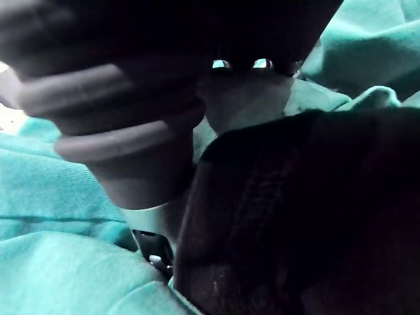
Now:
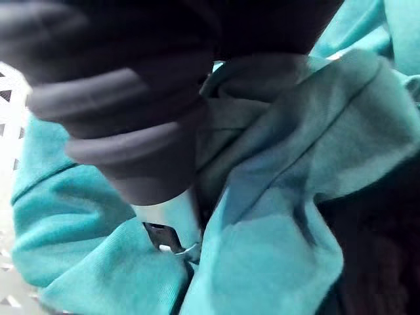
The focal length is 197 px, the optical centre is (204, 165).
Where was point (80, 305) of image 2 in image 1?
out of view
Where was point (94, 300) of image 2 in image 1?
out of view
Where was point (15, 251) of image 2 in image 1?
out of view
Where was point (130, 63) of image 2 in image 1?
on the gripper
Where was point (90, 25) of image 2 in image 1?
on the gripper
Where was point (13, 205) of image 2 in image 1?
out of view
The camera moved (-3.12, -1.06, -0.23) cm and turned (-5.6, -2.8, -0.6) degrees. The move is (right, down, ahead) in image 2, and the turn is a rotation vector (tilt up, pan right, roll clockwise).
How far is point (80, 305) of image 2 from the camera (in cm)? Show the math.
Same point in image 1: out of view, so can't triangulate
Depth by eye ~ 7.6 cm
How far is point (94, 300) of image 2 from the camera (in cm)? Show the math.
Same point in image 1: out of view, so can't triangulate
Depth by eye ~ 7.6 cm
